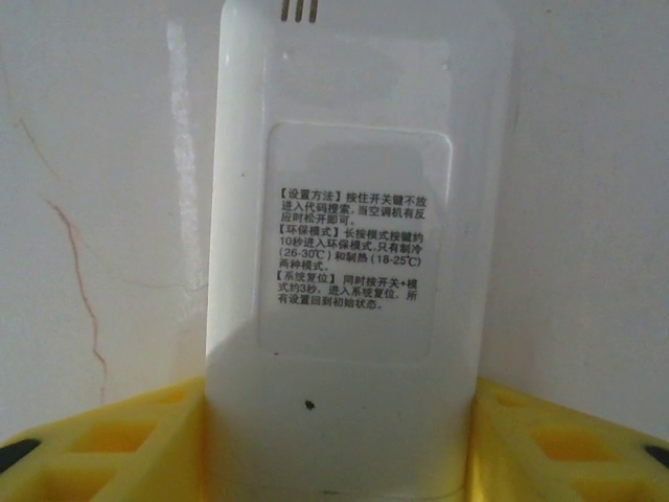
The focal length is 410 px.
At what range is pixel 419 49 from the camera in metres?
0.071

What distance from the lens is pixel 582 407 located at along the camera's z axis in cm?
9.2

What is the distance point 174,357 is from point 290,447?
37 mm

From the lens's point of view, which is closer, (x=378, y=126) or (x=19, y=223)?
(x=378, y=126)

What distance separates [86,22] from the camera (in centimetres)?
8.9

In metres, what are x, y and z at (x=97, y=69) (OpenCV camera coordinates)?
(-0.052, -0.040, 0.090)

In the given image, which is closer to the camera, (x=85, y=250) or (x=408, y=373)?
(x=408, y=373)

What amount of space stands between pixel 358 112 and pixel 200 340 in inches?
2.42

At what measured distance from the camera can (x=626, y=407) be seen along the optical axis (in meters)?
0.092

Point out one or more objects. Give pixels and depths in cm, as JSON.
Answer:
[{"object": "remote", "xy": [355, 208], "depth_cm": 7.2}]

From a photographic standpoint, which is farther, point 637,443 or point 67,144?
point 67,144

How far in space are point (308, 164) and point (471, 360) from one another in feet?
0.154

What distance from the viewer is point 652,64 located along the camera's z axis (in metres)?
0.084

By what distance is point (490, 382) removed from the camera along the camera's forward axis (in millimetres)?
88

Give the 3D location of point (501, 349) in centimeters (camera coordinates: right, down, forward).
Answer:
(3.8, 2.2, 9.2)

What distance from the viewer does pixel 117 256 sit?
0.307ft

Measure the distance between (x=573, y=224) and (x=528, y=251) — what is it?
11mm

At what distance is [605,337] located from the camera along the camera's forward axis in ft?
0.296
